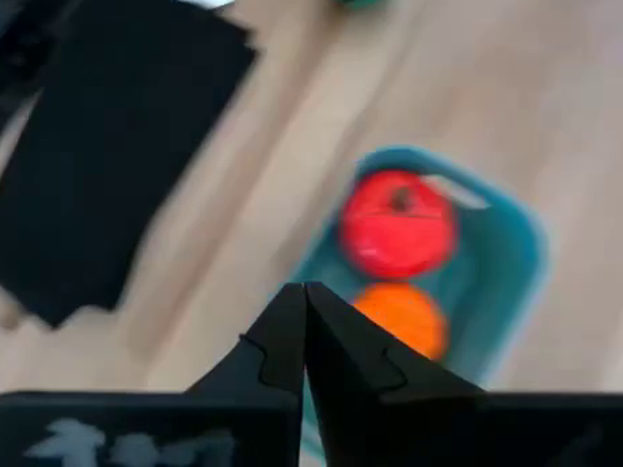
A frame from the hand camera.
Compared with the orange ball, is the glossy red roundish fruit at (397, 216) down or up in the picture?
up

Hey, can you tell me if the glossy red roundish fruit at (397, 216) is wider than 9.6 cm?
No

